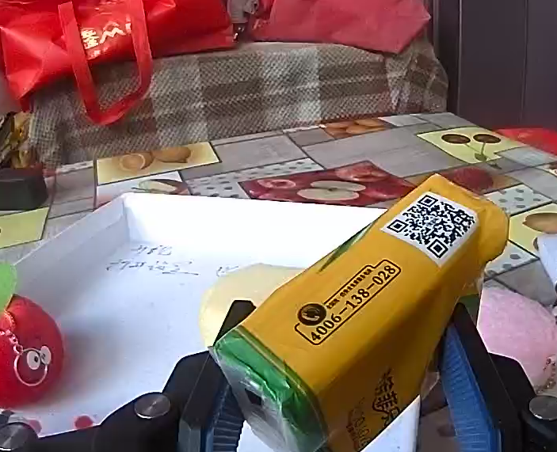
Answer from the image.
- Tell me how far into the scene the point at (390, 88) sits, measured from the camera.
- 805 millimetres
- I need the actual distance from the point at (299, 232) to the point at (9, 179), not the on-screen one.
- 355 millimetres
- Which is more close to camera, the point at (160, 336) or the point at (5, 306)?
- the point at (5, 306)
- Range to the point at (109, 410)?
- 227 millimetres
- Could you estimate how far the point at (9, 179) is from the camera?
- 498 millimetres
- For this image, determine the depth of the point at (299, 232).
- 367 millimetres
